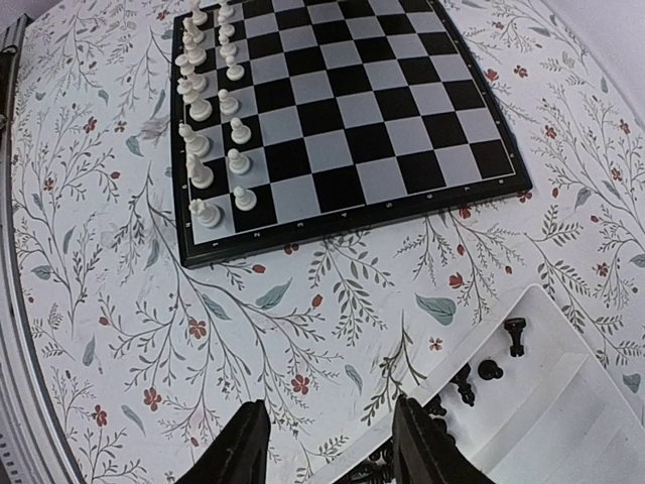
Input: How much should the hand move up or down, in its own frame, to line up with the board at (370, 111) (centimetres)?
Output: The gripper should go 7 cm up.
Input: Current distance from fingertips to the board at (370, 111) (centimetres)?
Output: Looks like 23 cm.
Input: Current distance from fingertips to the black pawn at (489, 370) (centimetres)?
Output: Looks like 18 cm.
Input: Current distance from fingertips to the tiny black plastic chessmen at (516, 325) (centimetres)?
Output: Looks like 19 cm.
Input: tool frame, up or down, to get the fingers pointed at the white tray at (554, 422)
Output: The gripper should go down.
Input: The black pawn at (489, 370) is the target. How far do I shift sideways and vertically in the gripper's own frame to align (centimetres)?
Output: It's 12 cm right and 9 cm down.
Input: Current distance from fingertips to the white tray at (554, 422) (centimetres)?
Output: Looks like 24 cm.
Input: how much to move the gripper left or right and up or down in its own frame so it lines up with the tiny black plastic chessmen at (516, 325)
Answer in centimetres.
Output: Go 14 cm right and 7 cm down.
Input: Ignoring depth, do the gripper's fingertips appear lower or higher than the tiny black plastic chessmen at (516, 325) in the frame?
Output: In the frame, the gripper's fingertips appear lower than the tiny black plastic chessmen at (516, 325).
